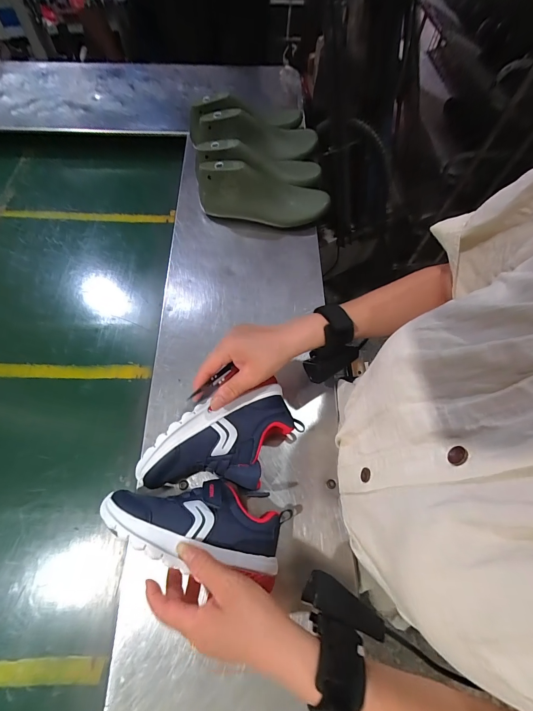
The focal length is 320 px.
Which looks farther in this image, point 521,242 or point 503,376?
point 521,242

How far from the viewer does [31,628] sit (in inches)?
13.97

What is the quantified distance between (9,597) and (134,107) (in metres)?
0.912

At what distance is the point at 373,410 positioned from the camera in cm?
27.6

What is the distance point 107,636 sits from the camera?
1.154ft

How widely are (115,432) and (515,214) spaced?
50.4 centimetres

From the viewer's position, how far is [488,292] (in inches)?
9.48

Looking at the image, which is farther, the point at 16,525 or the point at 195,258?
the point at 195,258

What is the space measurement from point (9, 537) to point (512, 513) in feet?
1.710

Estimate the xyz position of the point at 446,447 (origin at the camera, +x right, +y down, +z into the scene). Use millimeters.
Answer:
(119, 61, 208)

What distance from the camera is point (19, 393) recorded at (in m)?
0.468

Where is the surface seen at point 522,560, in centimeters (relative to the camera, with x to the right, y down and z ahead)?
(12.1, 9.7, 15.0)

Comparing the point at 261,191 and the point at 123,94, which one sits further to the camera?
the point at 123,94

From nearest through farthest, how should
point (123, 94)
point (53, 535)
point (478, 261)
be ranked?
1. point (478, 261)
2. point (53, 535)
3. point (123, 94)

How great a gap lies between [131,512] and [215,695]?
0.690 feet

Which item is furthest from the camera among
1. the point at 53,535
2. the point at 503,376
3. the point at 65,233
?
the point at 65,233

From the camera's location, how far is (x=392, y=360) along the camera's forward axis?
25.9 cm

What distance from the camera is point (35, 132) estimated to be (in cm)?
65.7

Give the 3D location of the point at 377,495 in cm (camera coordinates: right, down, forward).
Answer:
(9.0, 11.3, 25.7)

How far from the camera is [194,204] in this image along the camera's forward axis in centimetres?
60.2

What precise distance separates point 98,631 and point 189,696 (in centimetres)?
12.0

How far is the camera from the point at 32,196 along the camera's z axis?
2.103 ft

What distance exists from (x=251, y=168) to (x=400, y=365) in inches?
18.31
